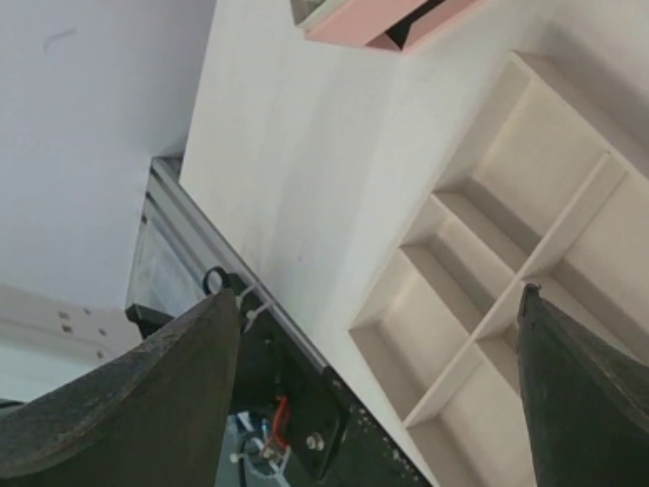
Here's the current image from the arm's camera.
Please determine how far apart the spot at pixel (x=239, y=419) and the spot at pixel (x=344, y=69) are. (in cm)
Just about 32.1 cm.
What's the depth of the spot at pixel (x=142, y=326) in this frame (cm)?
About 52.9 cm.
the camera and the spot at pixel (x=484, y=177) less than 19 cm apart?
nope
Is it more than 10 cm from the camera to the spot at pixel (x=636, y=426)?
nope
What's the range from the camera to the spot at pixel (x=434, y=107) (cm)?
Depth: 44.4 cm.
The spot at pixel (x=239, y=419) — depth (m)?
Depth: 0.646 m.
